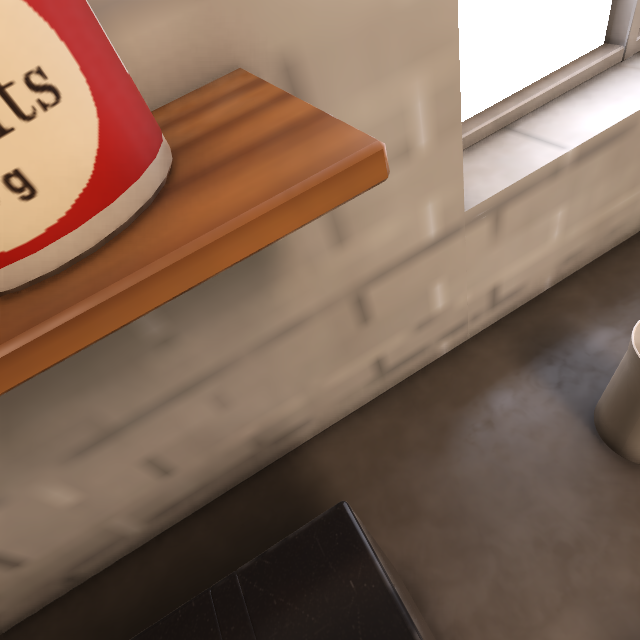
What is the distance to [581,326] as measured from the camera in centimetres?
65.7

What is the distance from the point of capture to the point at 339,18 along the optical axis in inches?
12.74

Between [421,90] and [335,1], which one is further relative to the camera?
[421,90]

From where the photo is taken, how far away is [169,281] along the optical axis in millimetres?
170

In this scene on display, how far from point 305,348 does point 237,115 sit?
0.33 metres

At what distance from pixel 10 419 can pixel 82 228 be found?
335 millimetres

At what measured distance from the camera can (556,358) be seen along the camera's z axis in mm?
635

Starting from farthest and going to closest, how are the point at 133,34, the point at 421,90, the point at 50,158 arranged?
1. the point at 421,90
2. the point at 133,34
3. the point at 50,158

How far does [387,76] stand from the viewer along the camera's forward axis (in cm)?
36.9

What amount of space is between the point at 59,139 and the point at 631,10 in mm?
792

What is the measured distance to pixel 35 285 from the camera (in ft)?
0.59

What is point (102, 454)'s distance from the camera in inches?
19.08

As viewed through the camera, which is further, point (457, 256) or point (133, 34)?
point (457, 256)

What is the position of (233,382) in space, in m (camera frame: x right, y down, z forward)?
(-0.107, 0.078, 0.512)

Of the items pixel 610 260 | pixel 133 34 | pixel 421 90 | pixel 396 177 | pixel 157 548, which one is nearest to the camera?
pixel 133 34

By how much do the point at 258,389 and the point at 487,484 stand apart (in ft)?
1.08

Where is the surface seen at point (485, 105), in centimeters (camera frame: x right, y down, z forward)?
(24.9, -32.3, 62.0)

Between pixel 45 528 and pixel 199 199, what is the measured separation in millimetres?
538

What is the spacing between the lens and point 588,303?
68.1 centimetres

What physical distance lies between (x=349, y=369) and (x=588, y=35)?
626 millimetres

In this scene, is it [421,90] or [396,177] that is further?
[396,177]

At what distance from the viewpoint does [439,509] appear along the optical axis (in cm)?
54.5

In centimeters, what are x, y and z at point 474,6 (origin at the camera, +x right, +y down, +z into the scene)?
(19.6, -39.8, 52.2)
